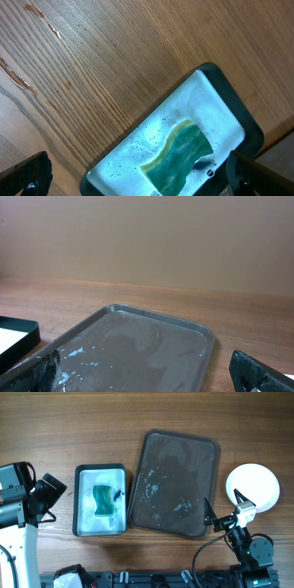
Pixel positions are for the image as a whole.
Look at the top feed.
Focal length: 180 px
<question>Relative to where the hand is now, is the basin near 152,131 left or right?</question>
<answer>right</answer>
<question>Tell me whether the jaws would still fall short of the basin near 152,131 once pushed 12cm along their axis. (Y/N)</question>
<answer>Y</answer>
